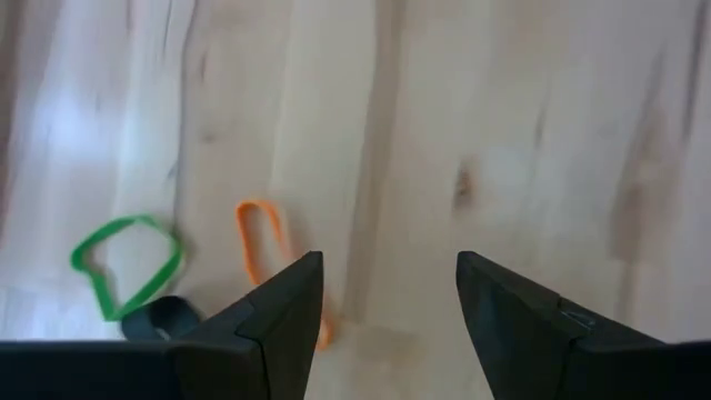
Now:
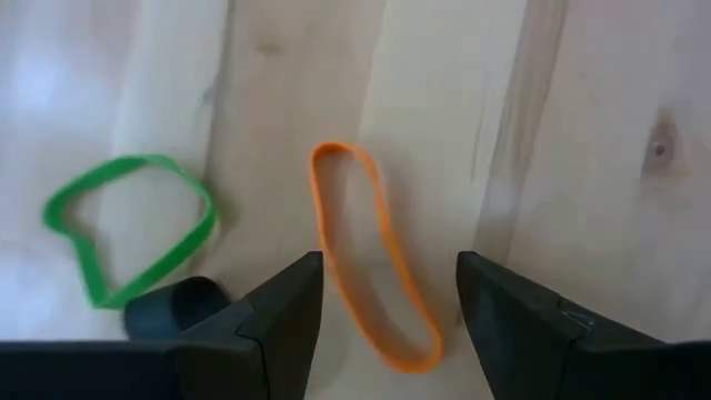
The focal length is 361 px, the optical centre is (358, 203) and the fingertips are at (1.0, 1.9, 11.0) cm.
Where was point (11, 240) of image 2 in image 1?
[50, 277]
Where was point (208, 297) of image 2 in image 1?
[179, 309]
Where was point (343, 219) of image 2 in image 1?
[261, 253]
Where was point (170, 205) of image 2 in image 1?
[151, 248]
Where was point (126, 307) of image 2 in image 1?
[122, 319]
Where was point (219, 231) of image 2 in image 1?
[184, 264]
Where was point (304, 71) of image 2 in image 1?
[231, 153]
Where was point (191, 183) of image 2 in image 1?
[163, 234]
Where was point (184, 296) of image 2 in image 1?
[159, 309]
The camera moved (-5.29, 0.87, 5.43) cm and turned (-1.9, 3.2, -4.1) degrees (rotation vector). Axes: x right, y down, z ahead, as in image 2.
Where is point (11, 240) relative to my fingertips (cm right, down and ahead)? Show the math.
Same point in image 1: (50, 277)
Lens distortion: small
Corrected for the turn = (50, 277) rotated by (1.9, -3.2, 4.1) degrees = (11, 244)
Disparity in y = 244 - 240 = 4 px, too small to triangulate
Depth ≈ 13.3 cm
Right of the camera ≈ -13.0 cm
Down from the camera ≈ 1.4 cm
Offset = (right, down, depth) - fingertips = (-13.0, 1.4, 13.3) - (1.0, 1.9, 11.0) = (-14.0, -0.5, 2.3) cm
Would closing now pinch that exact spot? no
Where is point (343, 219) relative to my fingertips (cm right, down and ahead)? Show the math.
Same point in image 1: (261, 253)
Lens distortion: small
Corrected for the turn = (261, 253) rotated by (1.9, -3.2, 4.1) degrees = (236, 234)
Disparity in x = 236 - 343 = -107 px
Pixels from centre = 236 - 358 = -122 px
Depth = (focal length × move right - pixels from centre × move ahead) / disparity = (361 × (-5.29) - (-122) × 5.43) / (-107) = (-1909.69 - (-662.46)) / (-107) = -1247.23 / (-107) = 11.7 cm
Right of the camera = (x - centre x) × depth / focal length = (343 - 358) × 11.7 / 361 = -0.5 cm
Down from the camera = (y - centre y) × depth / focal length = (219 - 203) × 11.7 / 361 = 0.5 cm
Offset = (right, down, depth) - fingertips = (-0.5, 0.5, 11.7) - (1.0, 1.9, 11.0) = (-1.5, -1.4, 0.7) cm
Would closing now pinch that exact spot? maybe
